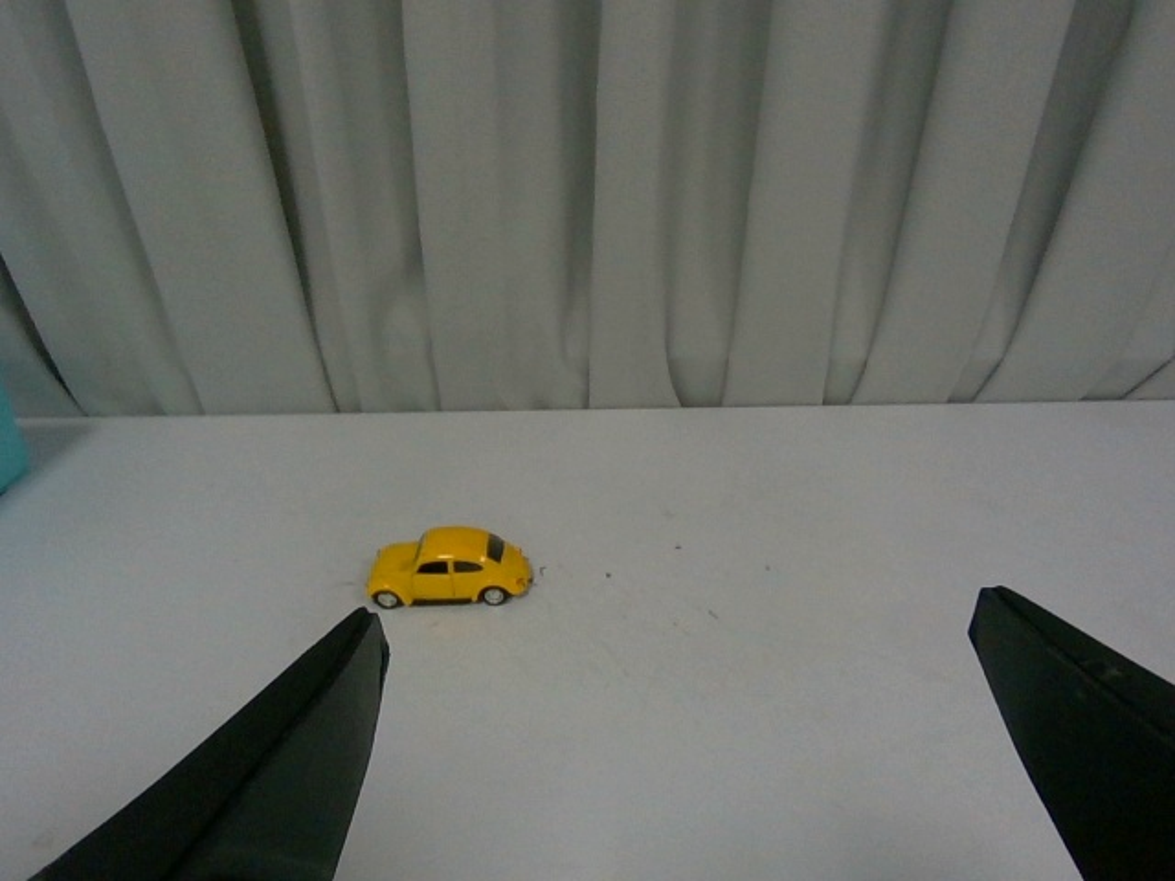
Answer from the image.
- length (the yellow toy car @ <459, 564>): 10.0 centimeters
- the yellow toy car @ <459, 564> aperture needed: 4.7 centimeters
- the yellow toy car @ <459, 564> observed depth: 43.9 centimeters
